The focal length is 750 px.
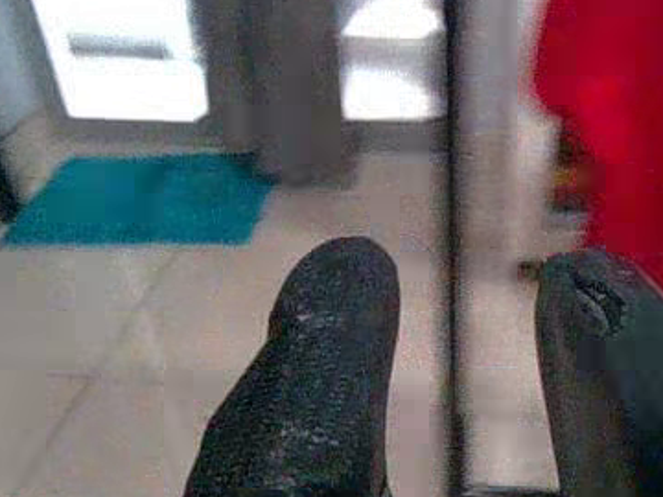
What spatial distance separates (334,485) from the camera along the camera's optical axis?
0.059 m

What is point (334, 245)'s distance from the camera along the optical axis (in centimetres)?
9.6

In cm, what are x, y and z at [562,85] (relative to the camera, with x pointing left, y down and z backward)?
(-19.0, -13.4, -59.2)

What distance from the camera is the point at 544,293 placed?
89 millimetres

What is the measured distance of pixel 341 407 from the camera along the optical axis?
6.5 centimetres

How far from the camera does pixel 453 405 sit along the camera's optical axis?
69.0 centimetres

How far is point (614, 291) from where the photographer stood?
0.076m

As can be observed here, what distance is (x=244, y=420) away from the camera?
0.214 feet

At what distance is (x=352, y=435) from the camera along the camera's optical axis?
0.209 ft

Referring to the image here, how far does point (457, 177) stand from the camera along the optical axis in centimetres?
54.4
